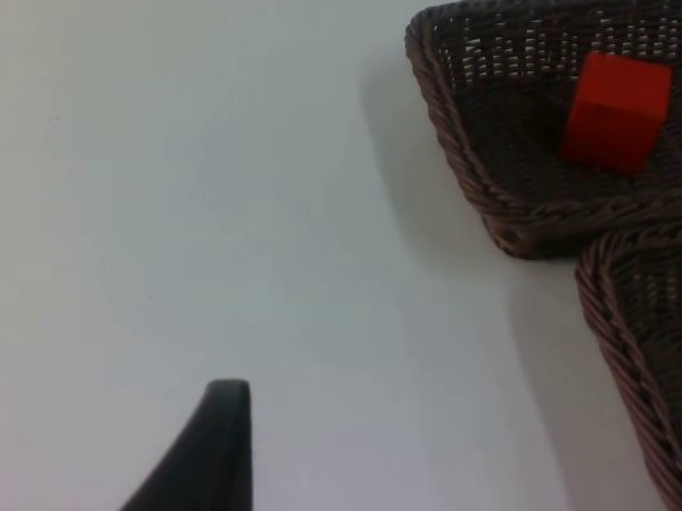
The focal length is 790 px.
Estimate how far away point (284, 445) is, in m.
0.404
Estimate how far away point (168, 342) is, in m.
0.443
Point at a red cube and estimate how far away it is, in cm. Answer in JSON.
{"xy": [616, 109], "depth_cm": 46.1}
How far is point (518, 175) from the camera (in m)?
0.499
